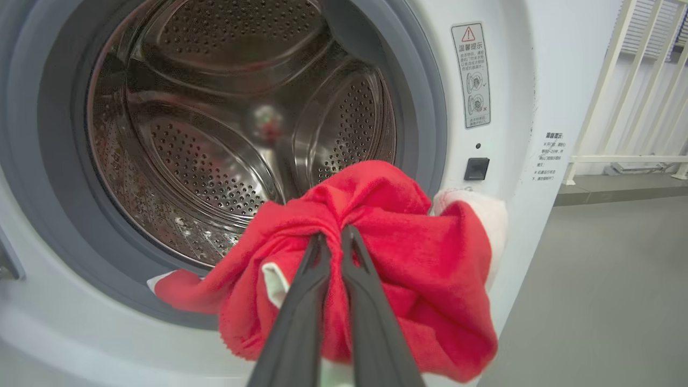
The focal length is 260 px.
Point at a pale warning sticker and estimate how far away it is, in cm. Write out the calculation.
Position in the image: (469, 39)
Edges: (466, 24), (481, 125)
Size in the image = sqrt((481 - 466)**2 + (125 - 24)**2) = 102 px
Real size ~ 7.9 cm
Depth = focal length * real size / size in the image = 260 * 7.9 / 102 = 20.1 cm
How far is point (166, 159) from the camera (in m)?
0.508
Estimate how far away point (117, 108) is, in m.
0.424
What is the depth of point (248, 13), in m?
0.442
